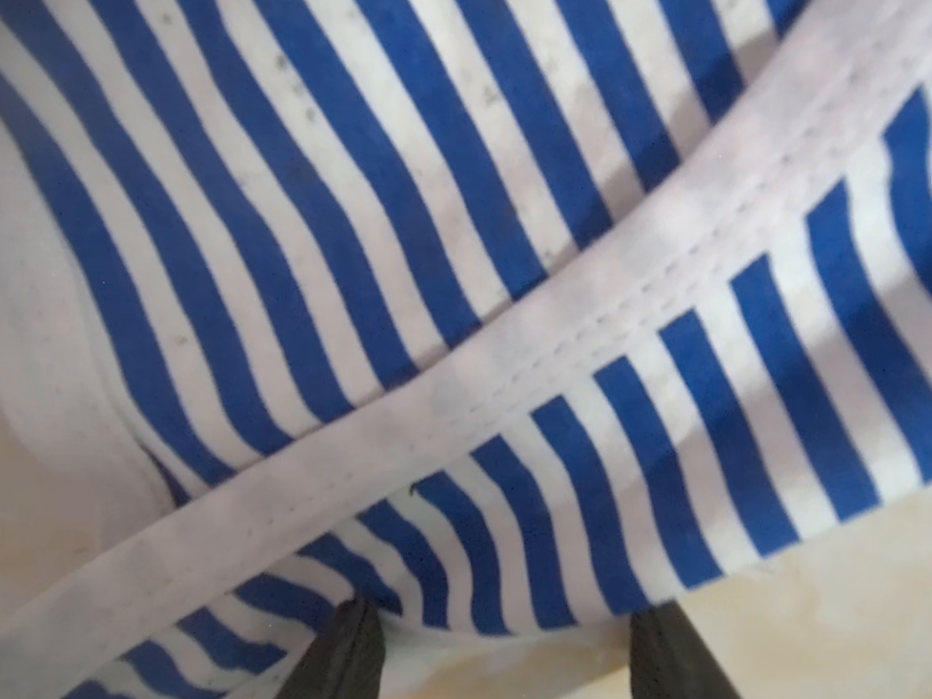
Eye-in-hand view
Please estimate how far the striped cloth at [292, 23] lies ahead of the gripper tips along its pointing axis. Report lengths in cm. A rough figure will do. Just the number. 1
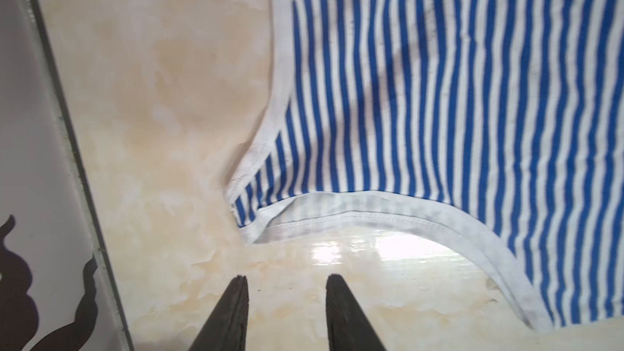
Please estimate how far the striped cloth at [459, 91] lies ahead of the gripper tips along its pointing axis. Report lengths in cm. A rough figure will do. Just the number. 9
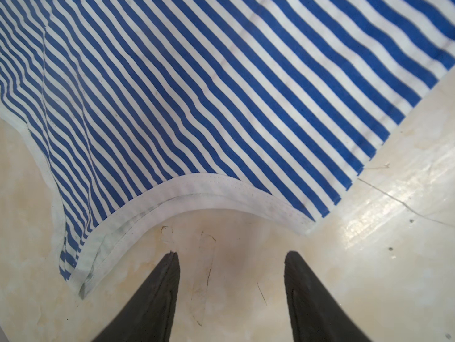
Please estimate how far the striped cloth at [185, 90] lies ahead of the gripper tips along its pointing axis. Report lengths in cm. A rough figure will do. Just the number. 8
